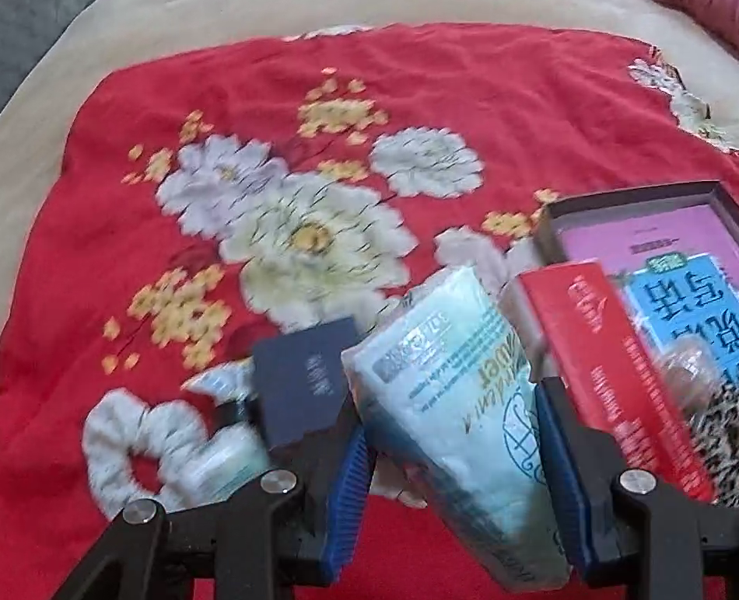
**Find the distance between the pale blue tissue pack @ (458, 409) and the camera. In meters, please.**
0.097 meters

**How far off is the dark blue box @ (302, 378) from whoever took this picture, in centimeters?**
28.7 centimeters

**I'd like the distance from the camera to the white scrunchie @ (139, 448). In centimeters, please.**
30.0 centimeters

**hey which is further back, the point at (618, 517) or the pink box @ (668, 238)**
The pink box @ (668, 238)

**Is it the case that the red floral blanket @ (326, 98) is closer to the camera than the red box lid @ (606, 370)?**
No

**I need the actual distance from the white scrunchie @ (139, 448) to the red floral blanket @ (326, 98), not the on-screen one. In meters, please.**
0.423 meters

